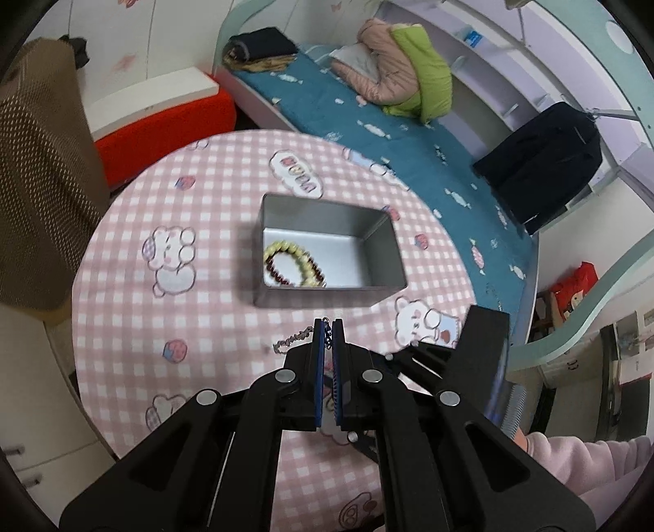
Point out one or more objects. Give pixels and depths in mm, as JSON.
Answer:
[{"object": "checked tablecloth", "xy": [213, 327], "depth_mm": 220}, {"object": "grey tin", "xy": [368, 292], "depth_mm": 234}]

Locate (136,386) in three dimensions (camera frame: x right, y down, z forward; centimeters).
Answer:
(-17.9, 11.6, 16.4)

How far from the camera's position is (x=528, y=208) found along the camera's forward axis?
1090mm

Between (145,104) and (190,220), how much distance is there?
0.913 m

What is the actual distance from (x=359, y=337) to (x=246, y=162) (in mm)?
270

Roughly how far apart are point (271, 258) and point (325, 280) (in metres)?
0.066

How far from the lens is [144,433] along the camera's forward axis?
14.6 cm

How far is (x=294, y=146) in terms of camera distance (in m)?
0.361

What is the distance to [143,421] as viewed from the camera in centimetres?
15.2

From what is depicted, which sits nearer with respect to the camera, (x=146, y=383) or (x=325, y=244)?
(x=146, y=383)

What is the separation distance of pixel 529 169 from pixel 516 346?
0.966m

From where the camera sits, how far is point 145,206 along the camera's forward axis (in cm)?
23.6

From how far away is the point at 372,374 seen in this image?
0.078 metres

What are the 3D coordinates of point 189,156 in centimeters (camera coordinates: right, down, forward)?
(-18.8, -14.5, 28.4)

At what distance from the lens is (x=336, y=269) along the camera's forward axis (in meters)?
0.298

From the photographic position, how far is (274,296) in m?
0.214

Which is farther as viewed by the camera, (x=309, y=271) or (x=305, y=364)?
(x=309, y=271)

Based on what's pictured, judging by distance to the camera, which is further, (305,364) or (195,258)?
(195,258)
